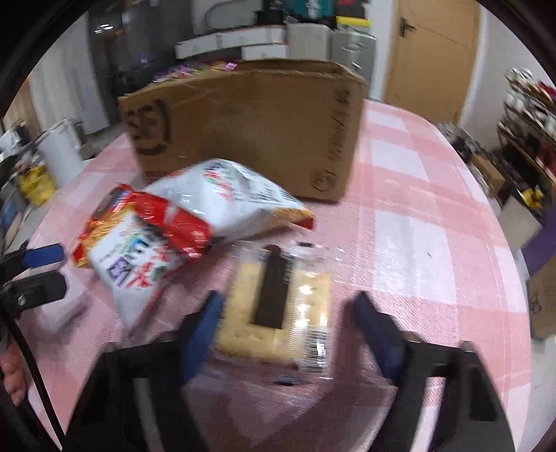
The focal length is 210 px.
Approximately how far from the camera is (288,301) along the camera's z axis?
113mm

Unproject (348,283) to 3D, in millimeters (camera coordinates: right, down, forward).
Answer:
(41, 28, 136)

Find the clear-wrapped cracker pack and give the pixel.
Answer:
[278, 313]

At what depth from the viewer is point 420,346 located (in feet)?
0.21

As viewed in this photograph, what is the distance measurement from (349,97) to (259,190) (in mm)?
80

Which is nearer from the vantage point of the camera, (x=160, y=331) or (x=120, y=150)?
(x=160, y=331)

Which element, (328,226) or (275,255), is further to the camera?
(328,226)

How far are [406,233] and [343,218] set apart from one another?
5.7 cm

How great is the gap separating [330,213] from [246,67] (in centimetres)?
24.0

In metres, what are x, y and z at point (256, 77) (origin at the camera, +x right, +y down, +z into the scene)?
(-0.018, -0.098, 0.101)

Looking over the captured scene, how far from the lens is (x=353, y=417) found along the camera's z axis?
0.08 metres

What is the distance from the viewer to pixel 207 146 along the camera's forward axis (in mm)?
145

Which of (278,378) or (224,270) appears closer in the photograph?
(278,378)

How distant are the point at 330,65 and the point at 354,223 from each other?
210mm

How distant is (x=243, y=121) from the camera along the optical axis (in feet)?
0.41

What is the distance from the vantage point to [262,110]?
119mm

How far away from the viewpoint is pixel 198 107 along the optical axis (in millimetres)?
119

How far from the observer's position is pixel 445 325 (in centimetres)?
11.0
